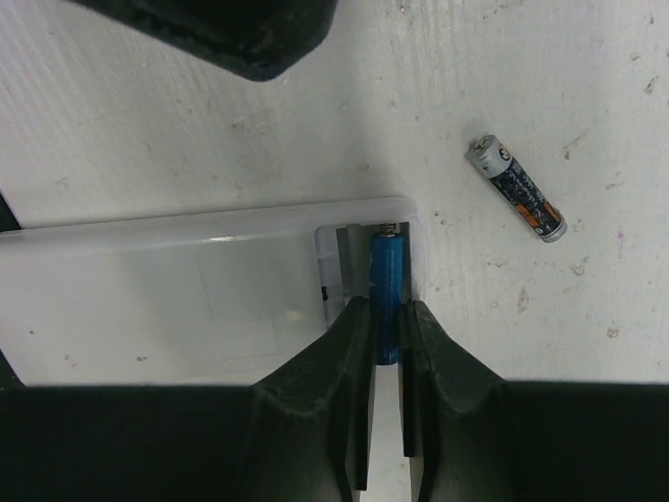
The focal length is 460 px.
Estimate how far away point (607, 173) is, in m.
0.15
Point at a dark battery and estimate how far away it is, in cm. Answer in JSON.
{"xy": [489, 156], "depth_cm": 13.5}
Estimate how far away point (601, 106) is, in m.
0.14
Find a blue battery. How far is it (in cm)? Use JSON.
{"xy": [388, 241], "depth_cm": 13.4}
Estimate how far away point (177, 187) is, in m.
0.14
